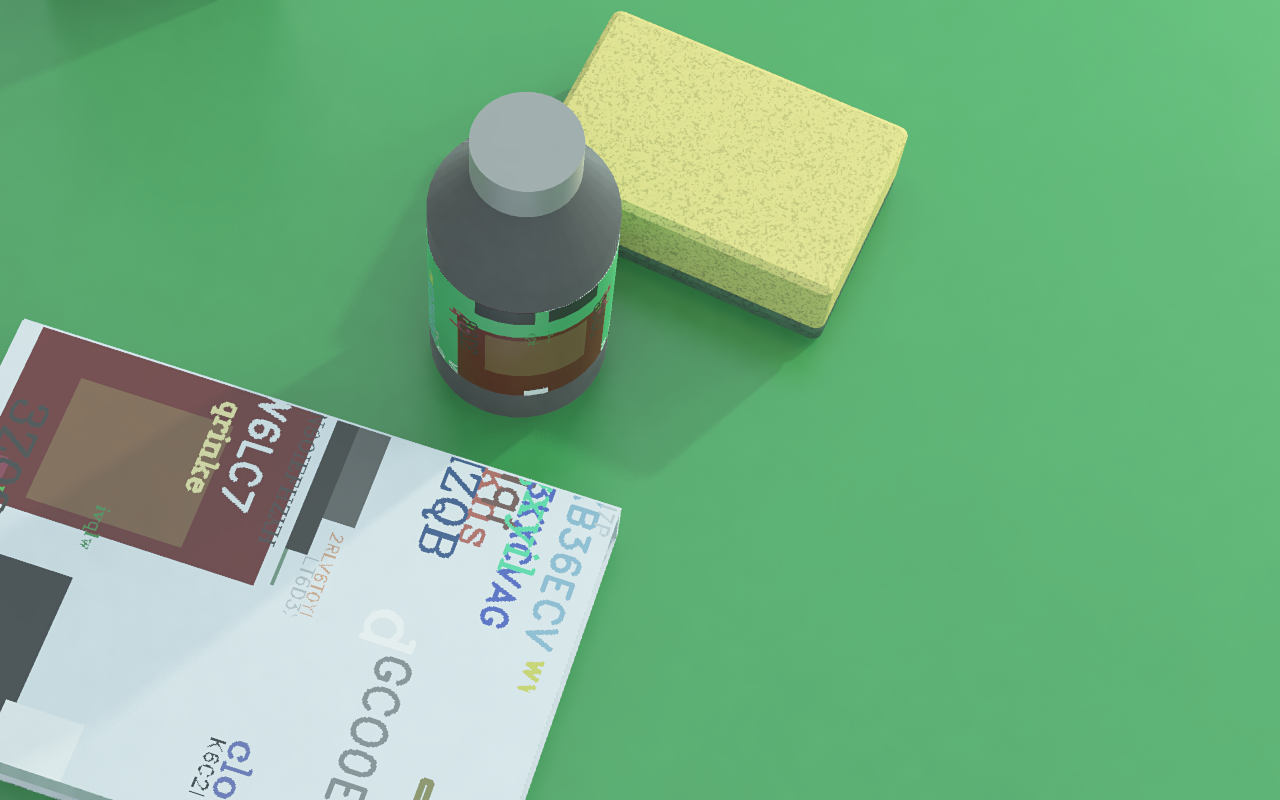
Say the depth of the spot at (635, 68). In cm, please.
74.4 cm.
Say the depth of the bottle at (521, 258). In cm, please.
65.1 cm.
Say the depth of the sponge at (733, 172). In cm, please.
73.1 cm.
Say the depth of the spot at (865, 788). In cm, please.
68.5 cm.
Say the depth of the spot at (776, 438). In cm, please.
72.9 cm.
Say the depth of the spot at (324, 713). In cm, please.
66.3 cm.
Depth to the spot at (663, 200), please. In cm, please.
72.5 cm.
